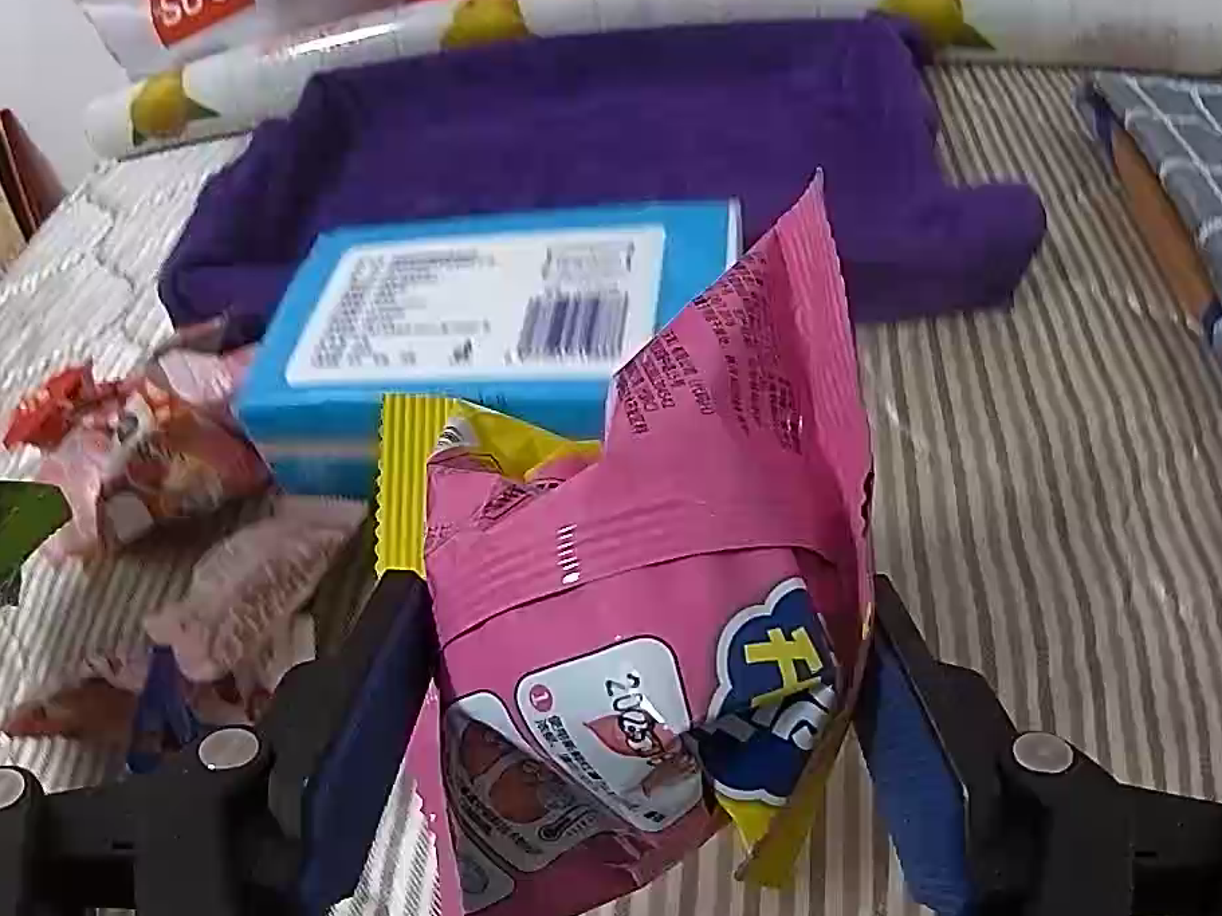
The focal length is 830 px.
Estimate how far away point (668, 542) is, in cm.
9.0
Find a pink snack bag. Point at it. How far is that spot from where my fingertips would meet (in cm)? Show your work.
Where the fingertips would meet: at (643, 602), depth ≈ 12.9 cm
Pink snack bag: at (661, 606), depth ≈ 8.6 cm
Forward = object depth − fingertip depth = 8.6 − 12.9 = -4.3 cm
Right of the fingertips ≈ 0.2 cm
Down from the fingertips ≈ -1.2 cm
Straight-line distance = √(forward² + right² + down²) = √((-4.3)² + 0.2² + (-1.2)²) = 4.5 cm
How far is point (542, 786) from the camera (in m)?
0.093
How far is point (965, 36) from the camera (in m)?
0.412
